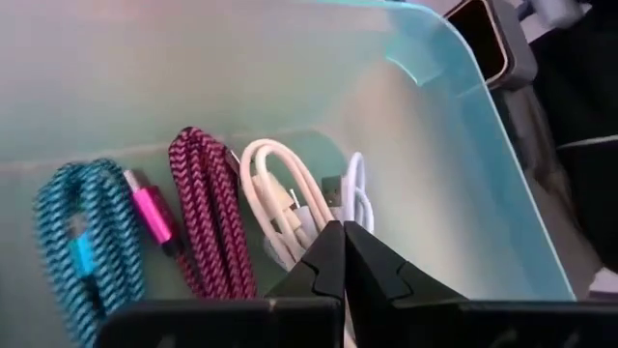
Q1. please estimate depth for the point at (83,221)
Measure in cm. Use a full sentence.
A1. The distance between the lens and the point at (83,221) is 8.7 cm.

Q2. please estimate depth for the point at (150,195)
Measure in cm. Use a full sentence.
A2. The distance between the lens and the point at (150,195) is 10.2 cm.

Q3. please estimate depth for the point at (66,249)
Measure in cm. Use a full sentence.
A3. The distance between the lens and the point at (66,249) is 8.3 cm.

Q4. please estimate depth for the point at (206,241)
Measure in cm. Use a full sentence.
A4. The distance between the lens and the point at (206,241) is 10.4 cm.

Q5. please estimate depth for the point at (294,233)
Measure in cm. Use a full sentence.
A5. The distance between the lens and the point at (294,233) is 11.3 cm.

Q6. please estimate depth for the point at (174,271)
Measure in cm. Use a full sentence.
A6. The distance between the lens and the point at (174,271) is 10.8 cm.

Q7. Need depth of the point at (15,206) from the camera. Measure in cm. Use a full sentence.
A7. From the viewpoint of this photo, the point at (15,206) is 8.9 cm away.

